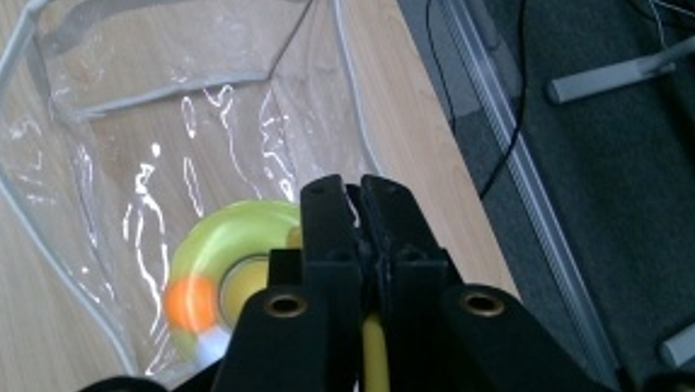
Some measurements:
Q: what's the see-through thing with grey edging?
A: a clear plastic bag
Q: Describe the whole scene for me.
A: A black gripper with its jaws together points at a light wood-look tabletop. On the table is a clear plastic bag with grey edging, along with a round yellow-green object that has an orange patch. Off the table's edge there's dark carpet with some cables and grey metal legs.
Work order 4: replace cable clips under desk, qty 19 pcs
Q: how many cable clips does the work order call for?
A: 19 pcs
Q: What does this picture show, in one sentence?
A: A wrist or gripper camera view of black jaws over a table with a clear plastic bag and a round green object on it.
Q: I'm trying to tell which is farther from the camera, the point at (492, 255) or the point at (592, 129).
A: The point at (592, 129).
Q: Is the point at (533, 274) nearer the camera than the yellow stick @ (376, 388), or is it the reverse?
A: The yellow stick @ (376, 388).
